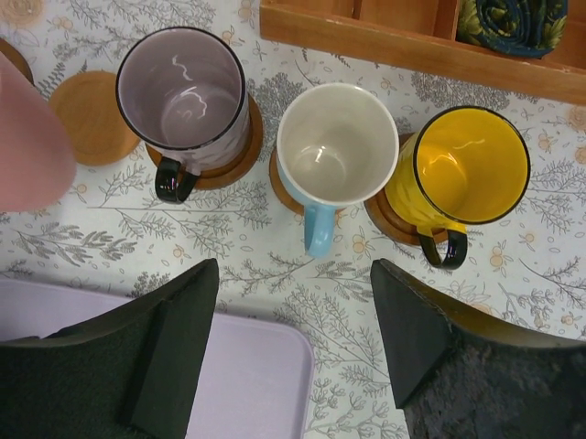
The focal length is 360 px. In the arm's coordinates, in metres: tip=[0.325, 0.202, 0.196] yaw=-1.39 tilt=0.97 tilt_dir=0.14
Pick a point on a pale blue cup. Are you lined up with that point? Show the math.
Pale blue cup: pixel (334, 147)
Spot straight below the gripper: (286, 263)
Offset right in the picture ≈ 0.045 m
Offset up in the picture ≈ 0.106 m
Picture right, in the arm's axes = (cos(yaw), sin(yaw)) = (cos(-1.39), sin(-1.39)) = (0.180, -0.984)
Picture up, in the arm's axes = (-sin(yaw), cos(yaw)) = (0.984, 0.180)
Move = offset right · picture right + offset up · picture up = 0.045 · (0.180, -0.984) + 0.106 · (0.984, 0.180) = (0.112, -0.025) m
New position = tip + move = (0.325, 0.202) + (0.112, -0.025) = (0.437, 0.177) m
Distance to move = √(0.112² + (-0.025)²) = 0.115 m
Lined up (within 0.02 m)? 0.115 ≥ 0.02, so no
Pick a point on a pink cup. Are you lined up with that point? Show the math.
Pink cup: pixel (32, 137)
Spot straight below the gripper: (286, 263)
Offset right in the picture ≈ -0.134 m
Offset up in the picture ≈ 0.067 m
Picture right, in the arm's axes = (cos(yaw), sin(yaw)) = (cos(-1.39), sin(-1.39)) = (0.180, -0.984)
Picture up, in the arm's axes = (-sin(yaw), cos(yaw)) = (0.984, 0.180)
Move = offset right · picture right + offset up · picture up = -0.134 · (0.180, -0.984) + 0.067 · (0.984, 0.180) = (0.042, 0.144) m
New position = tip + move = (0.325, 0.202) + (0.042, 0.144) = (0.367, 0.346) m
Distance to move = √(0.042² + 0.144²) = 0.150 m
Lined up (within 0.02 m)? 0.150 ≥ 0.02, so no
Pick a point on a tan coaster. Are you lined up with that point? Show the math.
Tan coaster: pixel (92, 118)
Spot straight below the gripper: (286, 263)
Offset right in the picture ≈ -0.179 m
Offset up in the picture ≈ 0.134 m
Picture right, in the arm's axes = (cos(yaw), sin(yaw)) = (cos(-1.39), sin(-1.39)) = (0.180, -0.984)
Picture up, in the arm's axes = (-sin(yaw), cos(yaw)) = (0.984, 0.180)
Move = offset right · picture right + offset up · picture up = -0.179 · (0.180, -0.984) + 0.134 · (0.984, 0.180) = (0.100, 0.200) m
New position = tip + move = (0.325, 0.202) + (0.100, 0.200) = (0.425, 0.402) m
Distance to move = √(0.100² + 0.200²) = 0.224 m
Lined up (within 0.02 m)? 0.224 ≥ 0.02, so no
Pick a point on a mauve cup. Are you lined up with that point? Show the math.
Mauve cup: pixel (181, 90)
Spot straight below the gripper: (286, 263)
Offset right in the picture ≈ -0.092 m
Offset up in the picture ≈ 0.153 m
Picture right, in the arm's axes = (cos(yaw), sin(yaw)) = (cos(-1.39), sin(-1.39)) = (0.180, -0.984)
Picture up, in the arm's axes = (-sin(yaw), cos(yaw)) = (0.984, 0.180)
Move = offset right · picture right + offset up · picture up = -0.092 · (0.180, -0.984) + 0.153 · (0.984, 0.180) = (0.134, 0.118) m
New position = tip + move = (0.325, 0.202) + (0.134, 0.118) = (0.459, 0.320) m
Distance to move = √(0.134² + 0.118²) = 0.179 m
Lined up (within 0.02 m)? 0.179 ≥ 0.02, so no
